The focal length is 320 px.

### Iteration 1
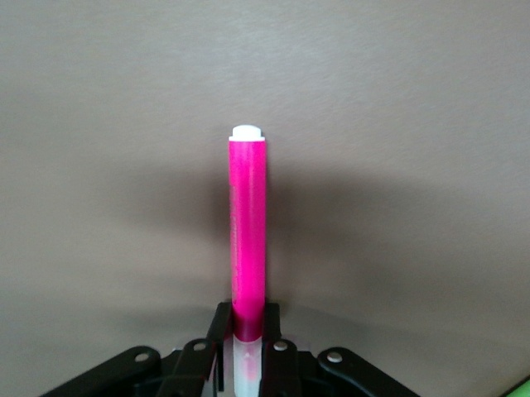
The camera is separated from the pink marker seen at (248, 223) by thirteen centimetres.
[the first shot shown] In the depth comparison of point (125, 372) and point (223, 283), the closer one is point (125, 372).

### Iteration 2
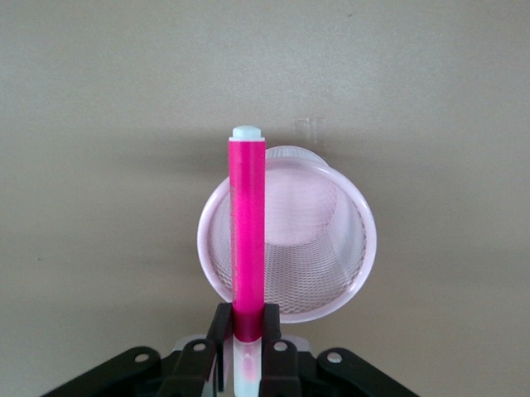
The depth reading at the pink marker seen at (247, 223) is thirteen centimetres.
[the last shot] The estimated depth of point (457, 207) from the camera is twenty-five centimetres.
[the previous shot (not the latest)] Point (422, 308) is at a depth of sixteen centimetres.
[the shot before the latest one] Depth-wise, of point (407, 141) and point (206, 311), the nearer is point (407, 141).
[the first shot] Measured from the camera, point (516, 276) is fifteen centimetres away.
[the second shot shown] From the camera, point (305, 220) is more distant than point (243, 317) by eleven centimetres.
